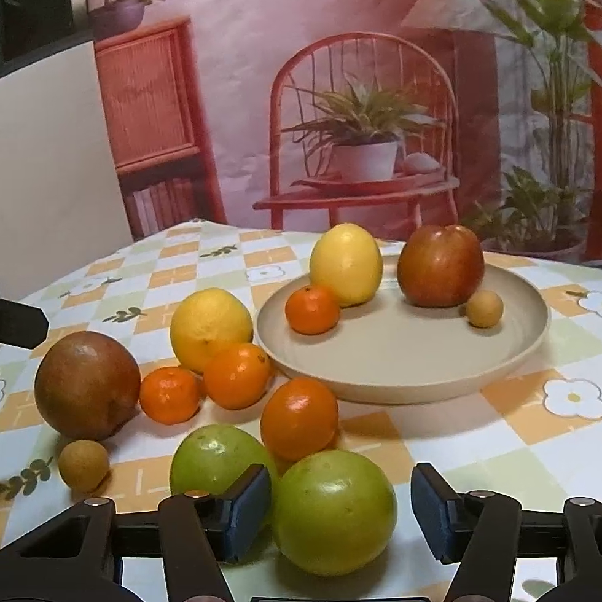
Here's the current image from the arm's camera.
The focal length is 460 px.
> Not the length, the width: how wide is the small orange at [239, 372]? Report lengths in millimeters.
40 millimeters.
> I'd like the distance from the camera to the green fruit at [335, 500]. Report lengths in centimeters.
15.0 centimeters.
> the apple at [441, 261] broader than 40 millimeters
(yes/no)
Yes.
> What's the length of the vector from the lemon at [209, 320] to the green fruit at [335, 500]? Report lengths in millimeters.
158 millimeters.
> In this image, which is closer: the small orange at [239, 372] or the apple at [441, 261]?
The small orange.
